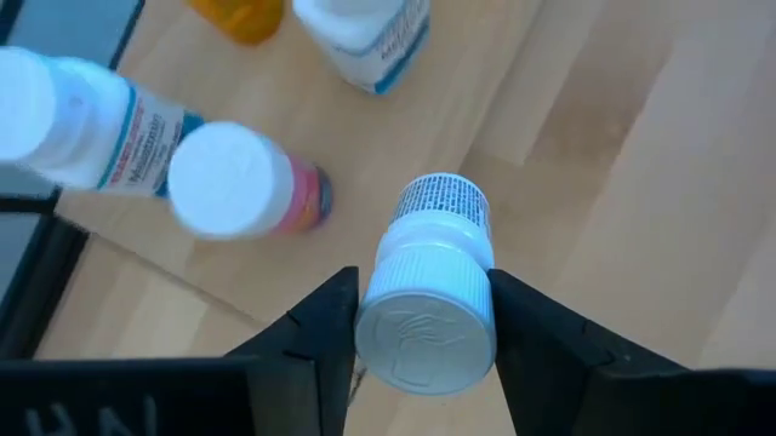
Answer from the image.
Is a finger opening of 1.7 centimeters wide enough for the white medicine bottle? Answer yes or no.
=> No
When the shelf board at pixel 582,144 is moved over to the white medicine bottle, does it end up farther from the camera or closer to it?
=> Closer
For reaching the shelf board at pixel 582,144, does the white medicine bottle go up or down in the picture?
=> Up
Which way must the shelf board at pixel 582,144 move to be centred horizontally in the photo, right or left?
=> Left
